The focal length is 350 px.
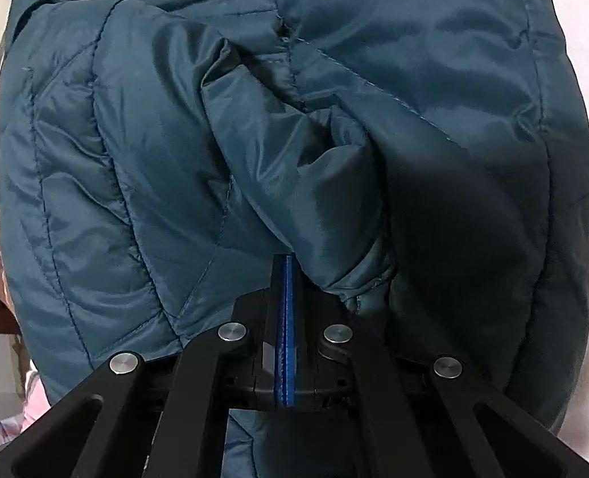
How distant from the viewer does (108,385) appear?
63 mm

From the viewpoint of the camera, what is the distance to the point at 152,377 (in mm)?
73

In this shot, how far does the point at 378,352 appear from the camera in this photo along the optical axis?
0.08 m

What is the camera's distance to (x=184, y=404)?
6.1 centimetres

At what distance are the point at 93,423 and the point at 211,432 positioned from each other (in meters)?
0.03

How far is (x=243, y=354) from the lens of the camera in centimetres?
7.9

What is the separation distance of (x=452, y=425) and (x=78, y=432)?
0.07 metres

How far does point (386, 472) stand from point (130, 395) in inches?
1.98

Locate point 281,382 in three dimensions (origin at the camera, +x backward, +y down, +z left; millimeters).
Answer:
(-74, 33, 3)

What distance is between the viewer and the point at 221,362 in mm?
74

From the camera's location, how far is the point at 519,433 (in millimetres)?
51

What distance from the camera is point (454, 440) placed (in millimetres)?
54

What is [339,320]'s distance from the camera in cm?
9.1

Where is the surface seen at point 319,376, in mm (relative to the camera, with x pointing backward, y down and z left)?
(-75, 31, -6)

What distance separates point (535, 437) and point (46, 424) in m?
0.10

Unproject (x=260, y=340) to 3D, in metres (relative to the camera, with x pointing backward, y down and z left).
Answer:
(-0.085, 0.026, 0.008)
